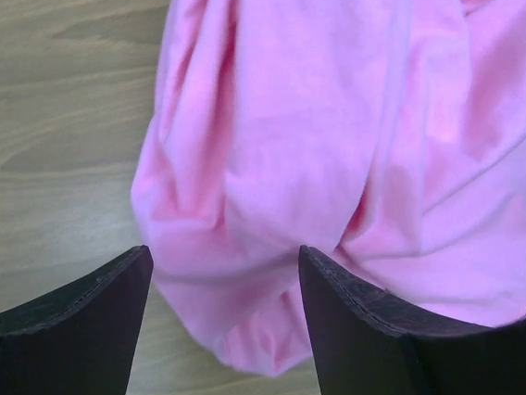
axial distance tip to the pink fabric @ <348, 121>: 37 millimetres
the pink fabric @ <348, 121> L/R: right
